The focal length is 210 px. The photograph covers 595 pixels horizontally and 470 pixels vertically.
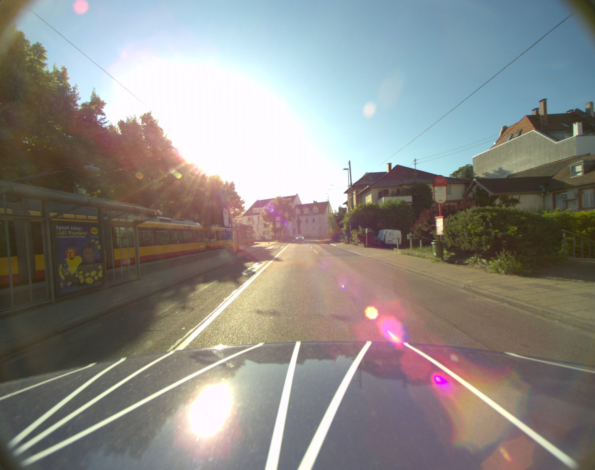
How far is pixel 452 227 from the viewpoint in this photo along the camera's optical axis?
788 cm

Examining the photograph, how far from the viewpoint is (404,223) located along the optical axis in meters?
22.4

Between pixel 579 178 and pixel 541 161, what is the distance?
1027cm

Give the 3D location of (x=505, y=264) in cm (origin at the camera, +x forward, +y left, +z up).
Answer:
(603, -597, -77)

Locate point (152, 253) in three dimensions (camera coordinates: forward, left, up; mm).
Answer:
(14699, 10260, -1103)

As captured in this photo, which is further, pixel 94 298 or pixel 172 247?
pixel 172 247

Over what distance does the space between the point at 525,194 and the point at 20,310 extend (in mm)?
38345

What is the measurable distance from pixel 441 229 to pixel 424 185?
65.1 feet

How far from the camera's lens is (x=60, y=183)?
1345 cm

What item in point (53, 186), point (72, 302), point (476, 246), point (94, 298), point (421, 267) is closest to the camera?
point (72, 302)

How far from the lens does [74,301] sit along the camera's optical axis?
5.55 metres

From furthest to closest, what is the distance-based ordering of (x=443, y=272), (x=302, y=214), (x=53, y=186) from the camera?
(x=302, y=214), (x=53, y=186), (x=443, y=272)

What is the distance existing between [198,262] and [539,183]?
1500 inches

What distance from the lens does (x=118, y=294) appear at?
6185mm

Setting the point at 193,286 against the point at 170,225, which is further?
the point at 170,225

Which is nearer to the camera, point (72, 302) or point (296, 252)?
point (72, 302)

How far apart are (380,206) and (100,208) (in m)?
24.0

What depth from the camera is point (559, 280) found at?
536 cm

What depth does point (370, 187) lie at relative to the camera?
92.5 feet

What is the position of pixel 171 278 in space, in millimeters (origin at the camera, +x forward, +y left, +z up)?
(8475, 5160, -1660)

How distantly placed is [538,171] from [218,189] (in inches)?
1786

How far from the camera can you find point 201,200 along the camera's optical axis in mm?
28665

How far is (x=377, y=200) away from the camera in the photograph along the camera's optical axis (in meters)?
28.2
